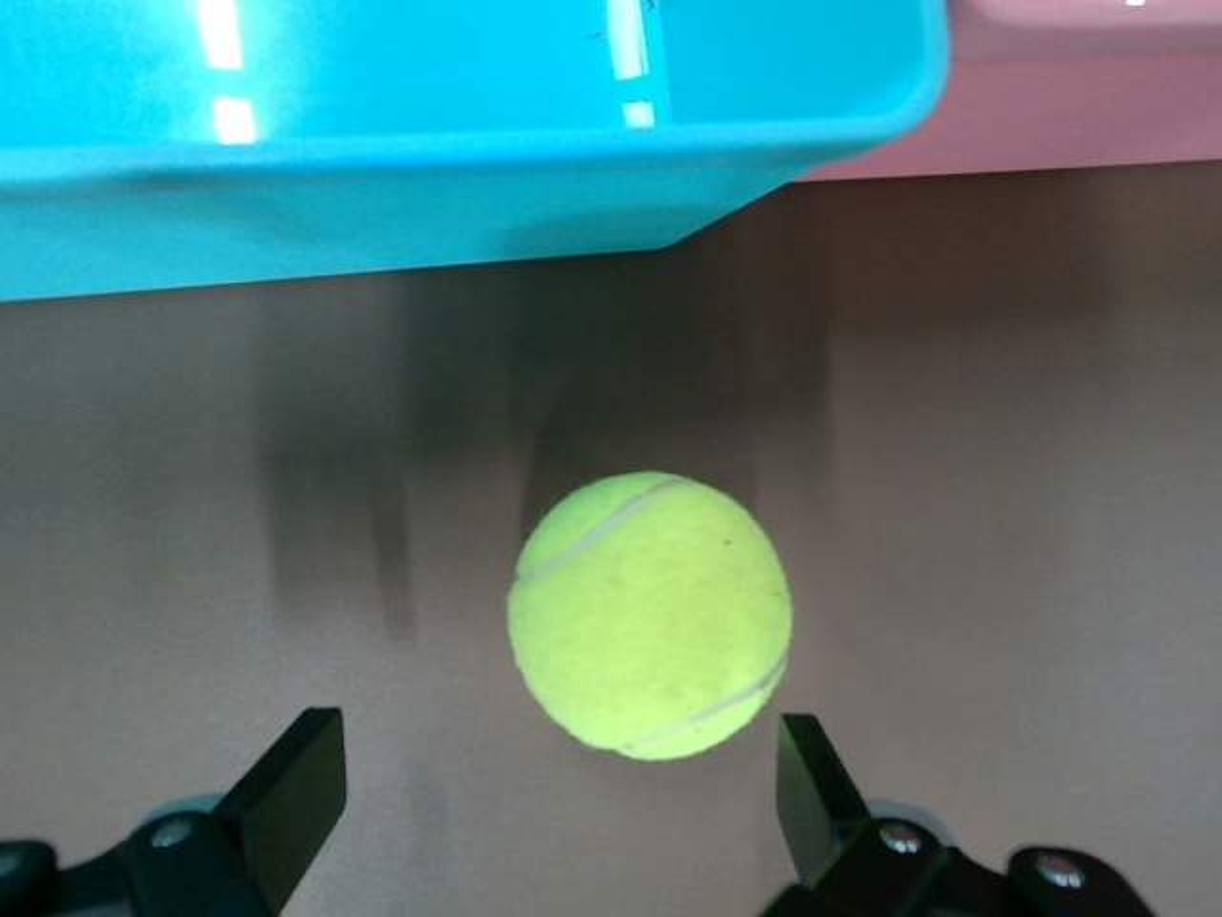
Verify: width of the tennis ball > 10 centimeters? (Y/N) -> N
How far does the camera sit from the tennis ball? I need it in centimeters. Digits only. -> 15.1
